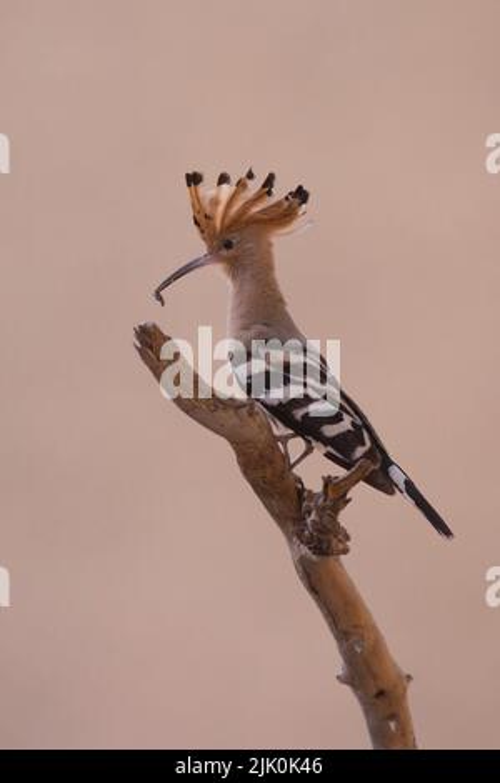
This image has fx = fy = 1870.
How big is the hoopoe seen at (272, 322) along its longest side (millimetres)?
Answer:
close to 270 mm
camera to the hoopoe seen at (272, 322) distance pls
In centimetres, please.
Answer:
Estimated at 115.6 cm.
